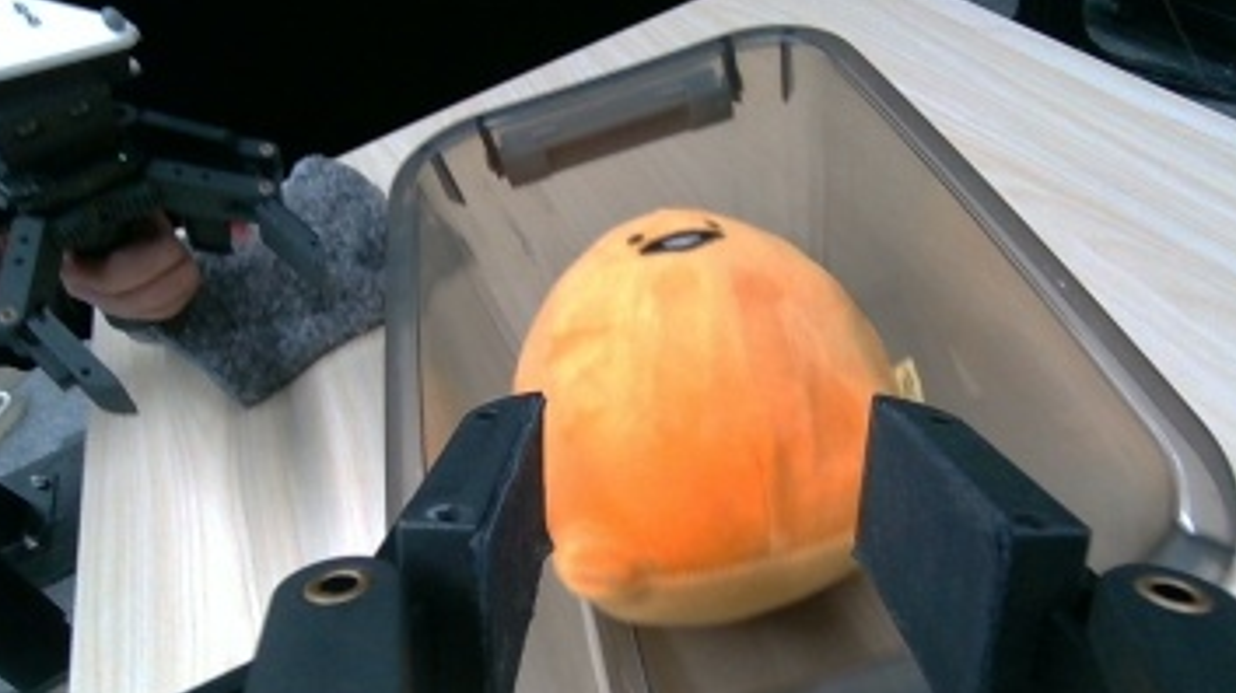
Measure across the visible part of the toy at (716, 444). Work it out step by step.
True size: about 13.5 cm
Endpoints: (664, 207), (755, 617)
Size in the image = sqrt((755 - 664)^2 + (617 - 207)^2) = 420 px
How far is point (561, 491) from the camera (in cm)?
20.9
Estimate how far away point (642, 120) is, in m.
0.288
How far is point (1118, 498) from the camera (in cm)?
15.0
